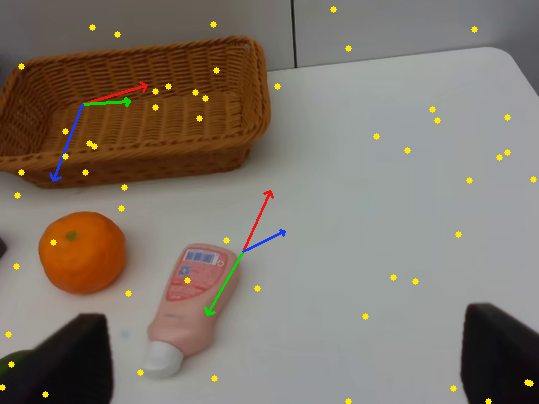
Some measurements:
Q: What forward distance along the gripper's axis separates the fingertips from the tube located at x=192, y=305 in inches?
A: 8.9 inches
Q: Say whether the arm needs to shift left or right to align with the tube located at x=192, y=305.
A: left
